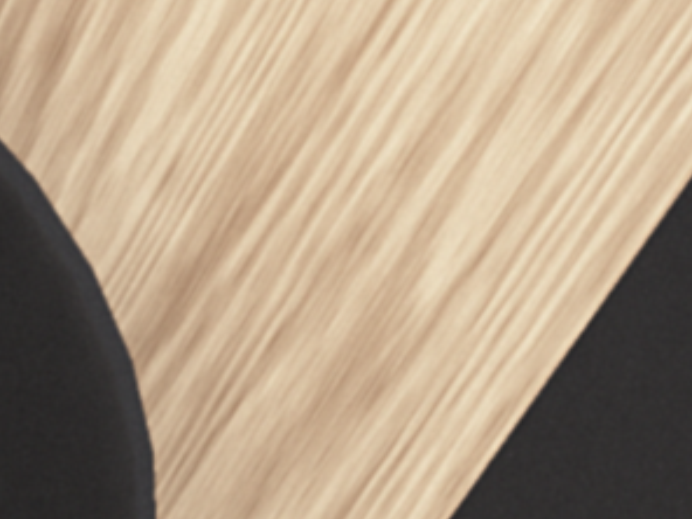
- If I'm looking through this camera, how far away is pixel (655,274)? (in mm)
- Looks like 1041 mm.
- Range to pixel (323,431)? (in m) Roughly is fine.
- I'd say 0.22 m.
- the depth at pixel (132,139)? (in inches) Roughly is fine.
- 8 in or so.
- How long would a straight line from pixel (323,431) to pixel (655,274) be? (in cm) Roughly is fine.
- Straight line: 87 cm.
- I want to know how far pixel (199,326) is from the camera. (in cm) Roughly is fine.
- 21 cm.
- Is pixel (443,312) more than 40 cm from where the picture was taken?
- No.
